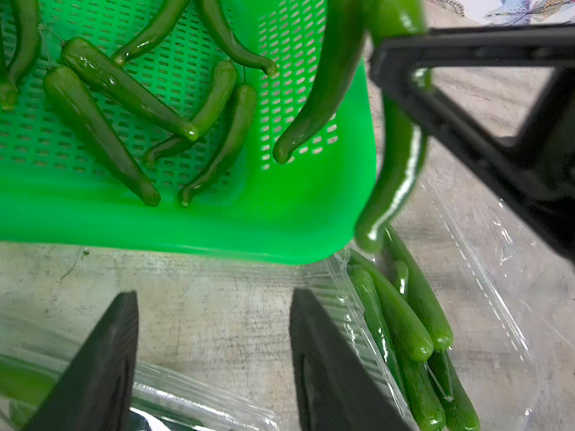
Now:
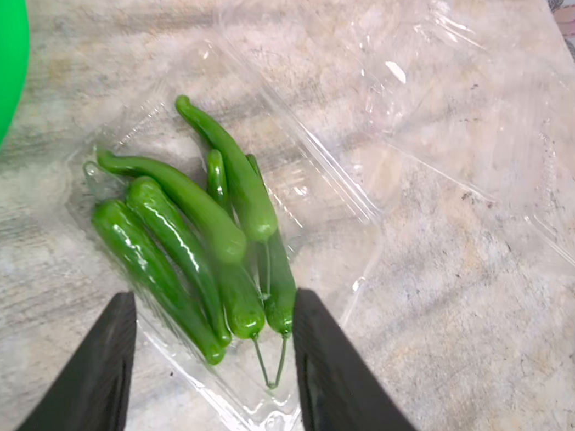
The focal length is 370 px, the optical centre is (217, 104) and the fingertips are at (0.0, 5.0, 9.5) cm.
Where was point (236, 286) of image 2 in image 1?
[422, 382]
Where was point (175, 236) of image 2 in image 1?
[377, 321]
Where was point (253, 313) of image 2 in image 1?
[438, 411]
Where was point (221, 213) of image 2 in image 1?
[413, 315]
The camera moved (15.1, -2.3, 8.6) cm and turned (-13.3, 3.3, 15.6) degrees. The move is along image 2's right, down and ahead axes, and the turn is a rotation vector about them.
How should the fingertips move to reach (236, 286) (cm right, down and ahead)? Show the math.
In image 1: (422, 382)
Lens distortion: small
Corrected for the turn = (422, 382) rotated by (13.3, -3.3, -15.6) degrees = (421, 210)
Disparity in x = 421 - 236 = 185 px
Pixels from centre = 421 - 217 = 204 px
Depth = (focal length * move right - pixels from centre * move ahead) / disparity = (370 * 15.1 - 204 * 8.6) / 185 = (5587 - 1754.4) / 185 = 3832.6 / 185 = 20.7 cm
Right of the camera ≈ 1.1 cm
Down from the camera ≈ 9.6 cm
Offset = (right, down, depth) - fingertips = (1.1, 9.6, 20.7) - (0.0, 5.0, 9.5) = (1.1, 4.6, 11.2) cm
Would the fingertips close on that exact spot? no
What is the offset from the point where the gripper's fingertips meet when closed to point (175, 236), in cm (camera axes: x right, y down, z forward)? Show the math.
In image 1: (377, 321)
Lens distortion: small
Corrected for the turn = (377, 321) rotated by (13.3, -3.3, -15.6) degrees = (376, 174)
Disparity in x = 376 - 175 = 201 px
Pixels from centre = 376 - 217 = 159 px
Depth = (focal length * move right - pixels from centre * move ahead) / disparity = (370 * 15.1 - 159 * 8.6) / 201 = (5587 - 1367.4) / 201 = 4219.6 / 201 = 21.0 cm
Right of the camera ≈ -2.4 cm
Down from the camera ≈ 7.0 cm
Offset = (right, down, depth) - fingertips = (-2.4, 7.0, 21.0) - (0.0, 5.0, 9.5) = (-2.4, 2.0, 11.5) cm
Would the fingertips close on that exact spot? no
